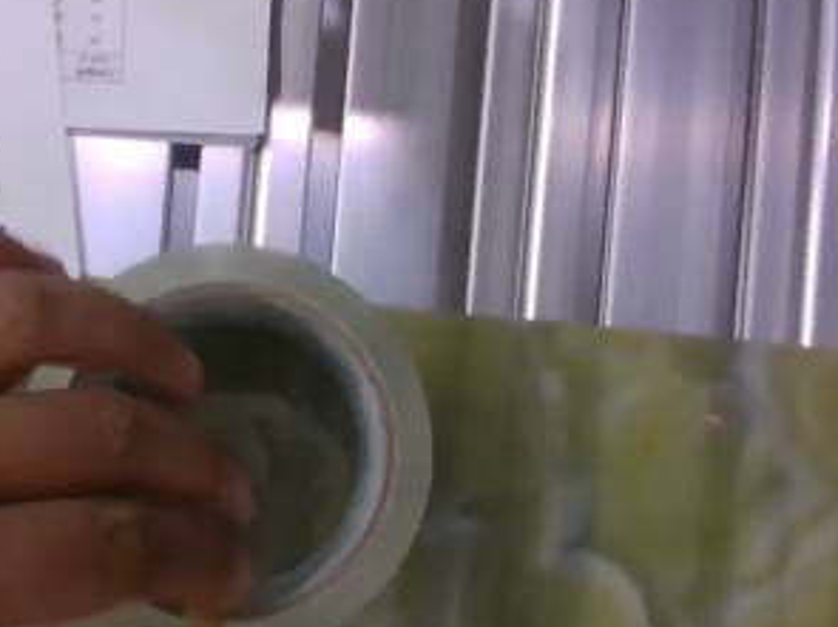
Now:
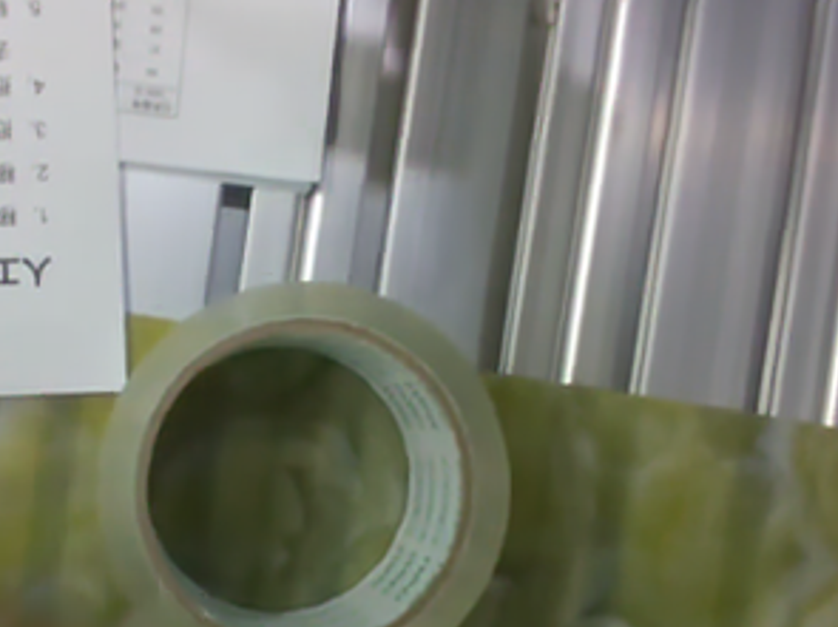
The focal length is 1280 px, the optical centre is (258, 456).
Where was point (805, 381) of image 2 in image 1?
[777, 306]
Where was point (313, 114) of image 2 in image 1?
[255, 69]
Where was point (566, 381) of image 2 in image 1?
[529, 317]
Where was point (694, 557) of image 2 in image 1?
[673, 487]
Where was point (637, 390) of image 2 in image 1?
[604, 321]
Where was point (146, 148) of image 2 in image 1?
[92, 113]
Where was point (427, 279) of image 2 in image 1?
[380, 225]
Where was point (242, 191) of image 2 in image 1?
[191, 151]
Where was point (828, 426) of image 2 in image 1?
[805, 347]
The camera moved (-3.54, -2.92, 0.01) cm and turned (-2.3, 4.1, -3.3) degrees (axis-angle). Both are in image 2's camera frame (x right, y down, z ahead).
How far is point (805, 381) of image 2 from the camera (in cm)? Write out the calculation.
In image 1: (777, 306)
Lens distortion: small
Corrected for the turn = (777, 306) rotated by (2.3, -4.1, 3.3) degrees = (684, 285)
Shift in x = 684 - 805 = -121 px
Pixels from centre = 684 - 258 = 426 px
Depth = (focal length * move right - pixels from centre * move ahead) / shift = (1280 * (-3.54) - 426 * 0.01) / (-121) = (-4531.2 - 4.26) / (-121) = -4535.46 / (-121) = 37.5 cm
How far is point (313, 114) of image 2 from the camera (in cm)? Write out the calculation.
In image 1: (255, 69)
Lens distortion: small
Corrected for the turn = (255, 69) rotated by (2.3, -4.1, 3.3) degrees = (187, 9)
Shift in x = 187 - 313 = -126 px
Pixels from centre = 187 - 258 = -71 px
Depth = (focal length * move right - pixels from centre * move ahead) / shift = (1280 * (-3.54) - (-71) * 0.01) / (-126) = (-4531.2 - (-0.71)) / (-126) = -4530.49 / (-126) = 36.0 cm
